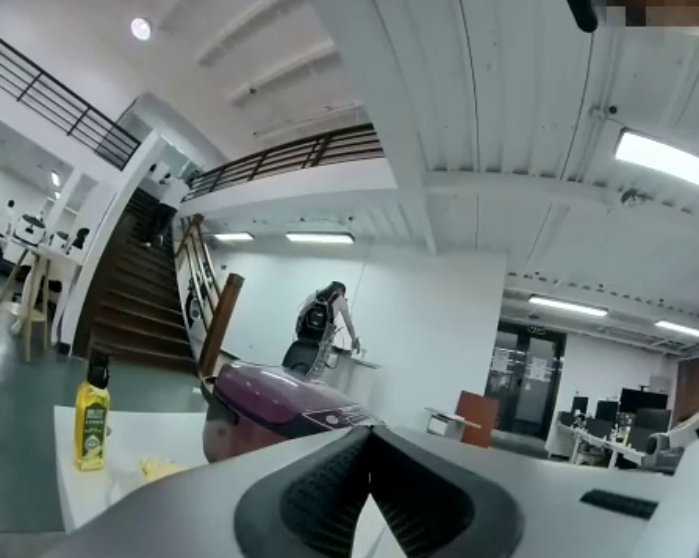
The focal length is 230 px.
Q: From the camera, how far is the surface at (413, 382)?
Options: 8.7 feet | 6.2 feet | 4.4 feet
A: 8.7 feet
Q: need distance the surface at (322, 322) to the surface at (385, 230)
Options: 5.9 feet | 11.0 feet
A: 5.9 feet
Q: Estimate how far from the lens the surface at (246, 296) is.
Options: 14.8 feet | 22.1 feet | 33.1 feet | 9.9 feet
A: 14.8 feet
Q: Which would the camera see as farther away: the surface at (322, 322) or the surface at (277, 341)?
Options: the surface at (322, 322) | the surface at (277, 341)
A: the surface at (277, 341)
Q: Guess how far the surface at (227, 213) is from the lens.
Options: 55.3 feet | 33.8 feet | 20.7 feet | 12.6 feet
A: 12.6 feet
Q: What's the difference between how far the surface at (200, 188) is and how far the surface at (385, 230) is from the camera?
Options: 5.4 feet | 3.8 feet
A: 5.4 feet
